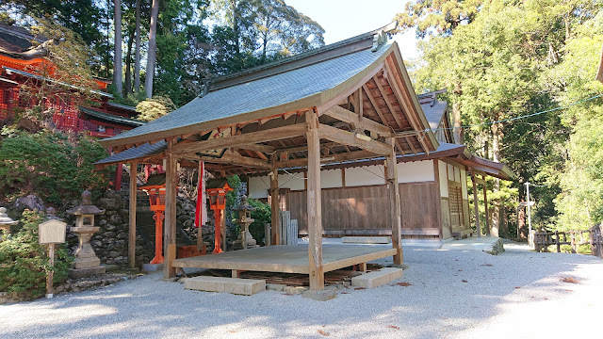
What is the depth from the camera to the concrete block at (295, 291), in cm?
561.7
